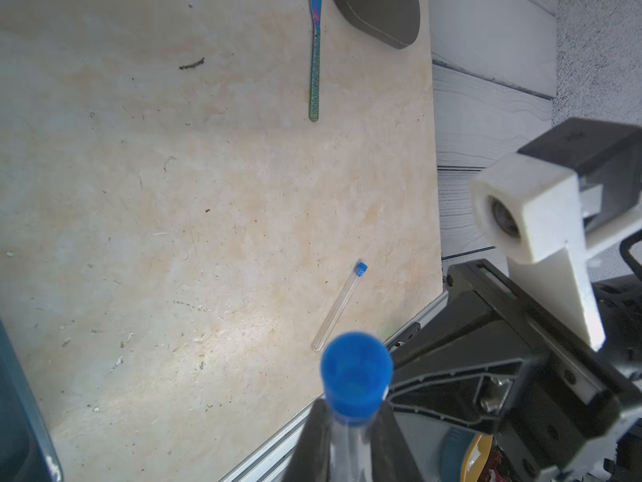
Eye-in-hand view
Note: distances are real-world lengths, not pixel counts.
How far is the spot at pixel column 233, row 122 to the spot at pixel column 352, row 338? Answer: approx. 317 mm
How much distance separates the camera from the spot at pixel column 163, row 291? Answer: approx. 289 mm
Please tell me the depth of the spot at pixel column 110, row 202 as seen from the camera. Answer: approx. 261 mm
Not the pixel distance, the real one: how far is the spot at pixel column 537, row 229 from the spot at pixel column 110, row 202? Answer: approx. 315 mm
